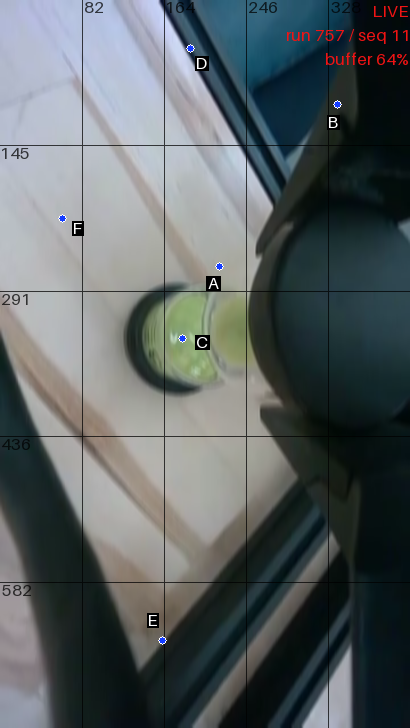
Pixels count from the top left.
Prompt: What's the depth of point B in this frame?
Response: As far as I can tell, point B is 0.061 metres from the camera.

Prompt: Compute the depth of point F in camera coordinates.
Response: The distance from the camera to point F is 0.140 metres.

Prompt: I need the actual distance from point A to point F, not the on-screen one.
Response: Taking depth into account, point A and point F are 0.070 metres apart.

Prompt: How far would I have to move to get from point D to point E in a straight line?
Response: The Euclidean distance from point D to point E measures 0.265 metres.

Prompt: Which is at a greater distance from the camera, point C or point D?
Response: In terms of distance to the camera, between point C and point D the larger belongs to point D.

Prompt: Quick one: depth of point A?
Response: In this image, the depth of point A is roughly 0.174 metres.

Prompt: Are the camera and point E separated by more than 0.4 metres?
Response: No.

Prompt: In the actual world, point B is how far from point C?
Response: The distance separating point B and point C is roughly 0.082 metres.

